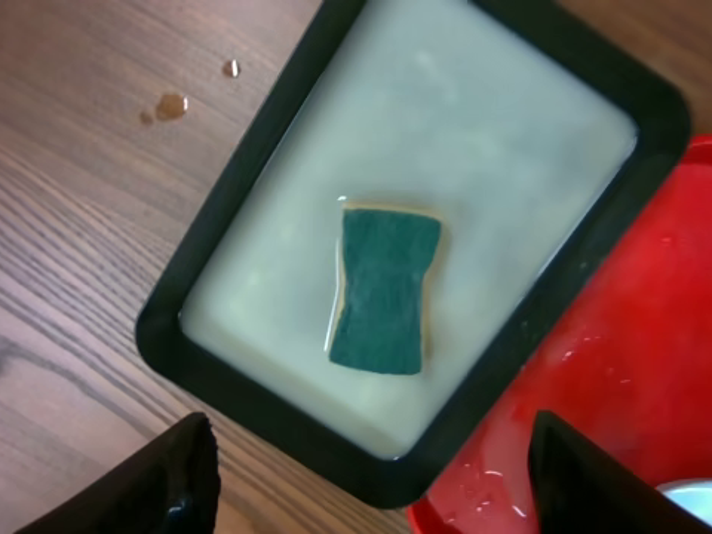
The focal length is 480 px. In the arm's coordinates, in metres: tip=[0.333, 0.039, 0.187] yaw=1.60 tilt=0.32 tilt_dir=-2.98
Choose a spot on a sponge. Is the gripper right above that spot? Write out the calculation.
Sponge: at (390, 236)
Spot straight below the gripper: (386, 288)
Offset right in the image: about 0.002 m
Offset up in the image: about 0.028 m
Image right, in the arm's axes = (cos(yaw), sin(yaw)) = (cos(1.60), sin(1.60)) = (-0.029, 1.000)
Image up, in the arm's axes = (-sin(yaw), cos(yaw)) = (-1.000, -0.029)
Move = offset right * image right + offset up * image up = 0.002 * (-0.029, 1.000) + 0.028 * (-1.000, -0.029) = (-0.028, 0.001) m
New position = tip + move = (0.333, 0.039) + (-0.028, 0.001) = (0.305, 0.040) m
Distance to move = sqrt((-0.028)^2 + 0.001^2) = 0.028 m
Lined up (within 0.02 m)? 0.028 >= 0.02, so no
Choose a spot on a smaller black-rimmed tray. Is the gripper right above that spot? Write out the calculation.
Smaller black-rimmed tray: at (387, 482)
Spot straight below the gripper: (386, 288)
Offset right in the image: about 0.003 m
Offset up in the image: about -0.119 m
Image right, in the arm's axes = (cos(yaw), sin(yaw)) = (cos(1.60), sin(1.60)) = (-0.029, 1.000)
Image up, in the arm's axes = (-sin(yaw), cos(yaw)) = (-1.000, -0.029)
Move = offset right * image right + offset up * image up = 0.003 * (-0.029, 1.000) + (-0.119) * (-1.000, -0.029) = (0.119, 0.006) m
New position = tip + move = (0.333, 0.039) + (0.119, 0.006) = (0.452, 0.045) m
Distance to move = sqrt(0.119^2 + 0.006^2) = 0.119 m
Lined up (within 0.02 m)? 0.119 >= 0.02, so no
